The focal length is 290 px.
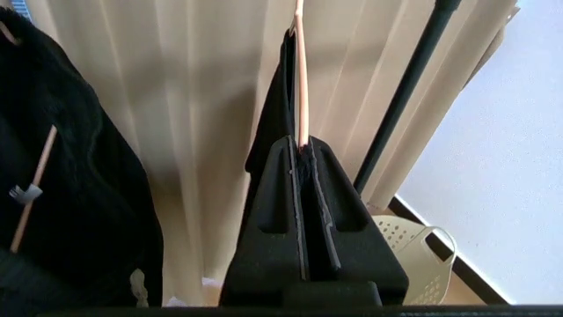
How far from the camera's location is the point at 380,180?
138.9 cm

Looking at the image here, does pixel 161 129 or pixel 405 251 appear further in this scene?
pixel 405 251

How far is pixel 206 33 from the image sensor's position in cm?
42.6

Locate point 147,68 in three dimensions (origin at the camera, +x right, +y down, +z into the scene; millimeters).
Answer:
(-196, -133, 421)

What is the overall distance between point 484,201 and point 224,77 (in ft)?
3.935

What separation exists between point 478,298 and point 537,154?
0.742 meters

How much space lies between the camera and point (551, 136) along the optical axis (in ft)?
3.056

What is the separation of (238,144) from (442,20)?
44.0cm

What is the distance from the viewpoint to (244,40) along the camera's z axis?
46.4 centimetres

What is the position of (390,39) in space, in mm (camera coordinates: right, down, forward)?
(259, -276, 660)

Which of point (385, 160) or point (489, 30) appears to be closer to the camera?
point (489, 30)

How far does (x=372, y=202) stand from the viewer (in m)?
1.468

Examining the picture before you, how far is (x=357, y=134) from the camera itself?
87.2 centimetres

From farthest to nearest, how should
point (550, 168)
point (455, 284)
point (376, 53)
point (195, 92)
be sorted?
point (455, 284) → point (550, 168) → point (376, 53) → point (195, 92)

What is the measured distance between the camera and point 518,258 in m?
1.128

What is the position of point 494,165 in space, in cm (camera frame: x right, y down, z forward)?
(83.6, 3.3, 108.6)

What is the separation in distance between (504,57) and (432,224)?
80.9cm

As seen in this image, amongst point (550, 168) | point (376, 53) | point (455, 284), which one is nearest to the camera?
point (376, 53)

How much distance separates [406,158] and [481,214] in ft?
1.249

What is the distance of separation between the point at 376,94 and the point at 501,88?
1.774 ft

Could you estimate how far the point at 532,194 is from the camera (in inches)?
40.24

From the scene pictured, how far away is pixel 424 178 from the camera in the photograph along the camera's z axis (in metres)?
1.350

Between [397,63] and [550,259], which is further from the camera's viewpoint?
[550,259]
